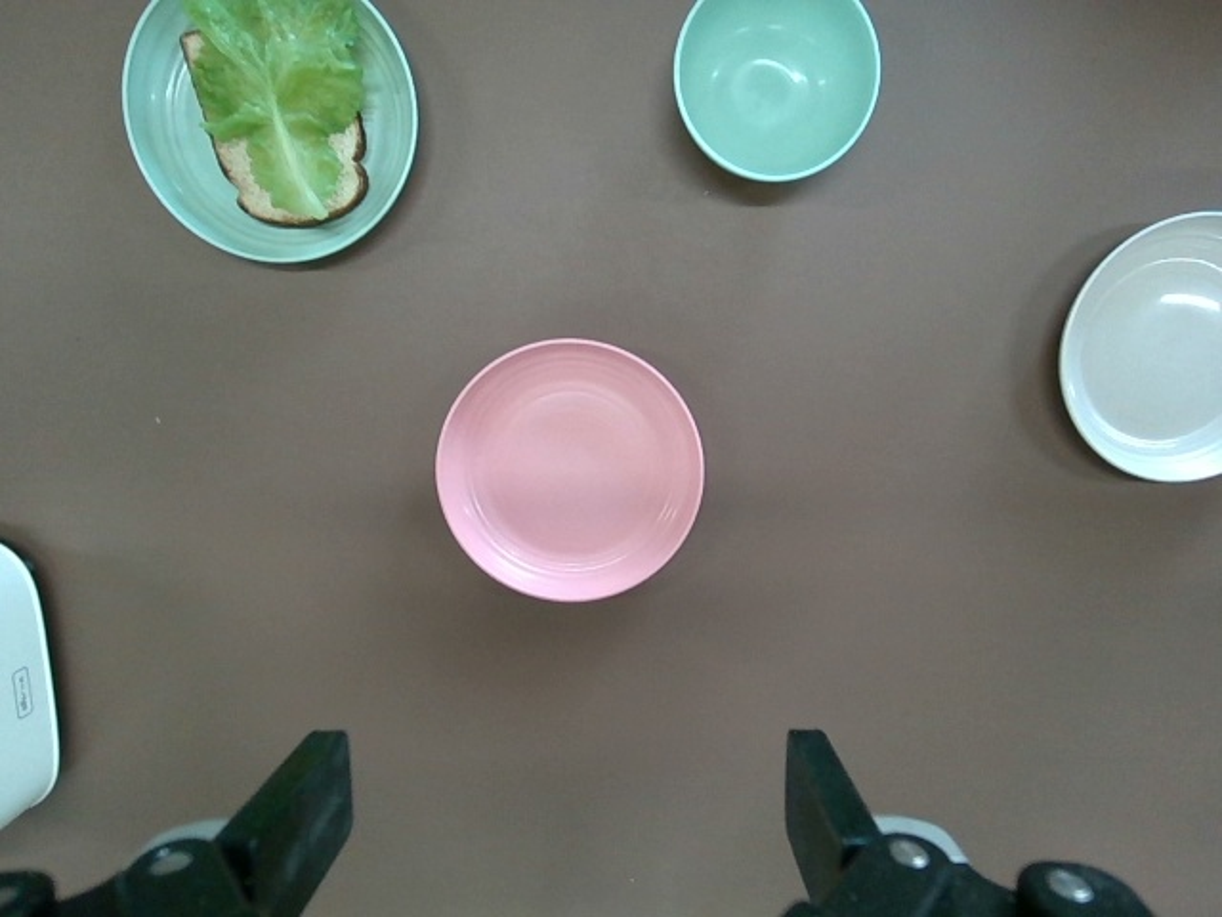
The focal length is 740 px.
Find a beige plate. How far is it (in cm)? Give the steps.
Position in the image: (1152, 348)
Endpoints: (1139, 232), (1139, 476)
Size in the image = 476 − 232 = 244 px
True size ≈ 17.9 cm
Depth = focal length × true size ÷ size in the image = 740 × 17.9 ÷ 244 = 54.3 cm
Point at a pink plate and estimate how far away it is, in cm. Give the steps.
Position in the image: (571, 469)
Endpoints: (475, 376), (664, 565)
Size in the image = √((664 − 475)² + (565 − 376)²) = 267 px
True size ≈ 19.8 cm
Depth = focal length × true size ÷ size in the image = 740 × 19.8 ÷ 267 = 54.9 cm
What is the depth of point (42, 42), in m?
0.513
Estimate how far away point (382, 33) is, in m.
0.501
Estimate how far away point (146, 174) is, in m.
0.504
